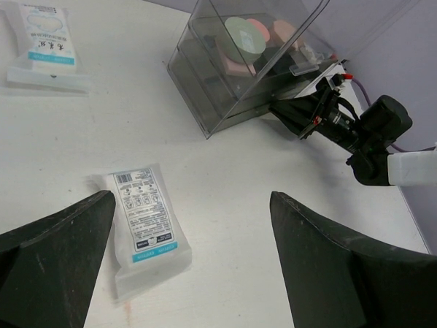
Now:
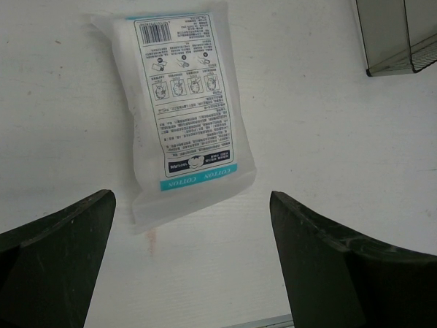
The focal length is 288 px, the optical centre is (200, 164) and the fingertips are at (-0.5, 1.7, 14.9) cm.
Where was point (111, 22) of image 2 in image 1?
[101, 176]
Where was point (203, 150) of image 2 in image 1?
[155, 233]
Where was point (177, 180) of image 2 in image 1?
[142, 253]
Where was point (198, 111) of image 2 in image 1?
[150, 212]
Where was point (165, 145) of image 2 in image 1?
[133, 232]
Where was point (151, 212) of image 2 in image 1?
[127, 283]
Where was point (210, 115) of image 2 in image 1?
[157, 214]
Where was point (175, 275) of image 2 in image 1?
out of view
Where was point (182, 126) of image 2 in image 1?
[142, 221]
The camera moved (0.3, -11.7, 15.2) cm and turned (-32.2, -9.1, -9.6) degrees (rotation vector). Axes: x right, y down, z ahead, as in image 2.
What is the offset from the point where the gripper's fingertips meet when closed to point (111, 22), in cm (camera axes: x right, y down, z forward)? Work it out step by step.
Match in image 1: (101, 176)
Lens distortion: small
With the camera's turn undone = (101, 176) rotated by (32.2, 9.1, 9.6) degrees = (153, -13)
Shift in x = 153 - 111 = 42 px
Pixels from centre = 153 - 200 = -47 px
Depth = (focal length · move right - pixels from centre · move ahead) / shift = (288 · 0.3 - (-47) · 15.2) / 42 = (86.4 - (-714.4)) / 42 = 800.8 / 42 = 19.1 cm
Right of the camera ≈ -6.0 cm
Down from the camera ≈ -9.6 cm
Offset = (right, down, depth) - fingertips = (-6.0, -9.6, 19.1) - (-0.5, 1.7, 14.9) = (-5.5, -11.3, 4.2) cm
Is that point where the fingertips would close? no
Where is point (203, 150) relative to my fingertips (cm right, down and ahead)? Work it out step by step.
Match in image 1: (155, 233)
Lens distortion: small
With the camera's turn undone = (155, 233) rotated by (32.2, 9.1, 9.6) degrees = (205, 62)
Shift in y = 62 - 150 = -88 px
Pixels from centre = 62 - 164 = -102 px
Depth = (focal length · move down - pixels from centre · move ahead) / shift = (288 · (-11.7) - (-102) · 15.2) / (-88) = (-3369.6 - (-1550.4)) / (-88) = -1819.2 / (-88) = 20.7 cm
Right of the camera = (x - centre x) · depth / focal length = (203 - 200) · 20.7 / 288 = 0.2 cm
Down from the camera = (y - centre y) · depth / focal length = (150 - 164) · 20.7 / 288 = -1.0 cm
Offset = (right, down, depth) - fingertips = (0.2, -1.0, 20.7) - (-0.5, 1.7, 14.9) = (0.7, -2.7, 5.8) cm
Is that point where the fingertips would close? no
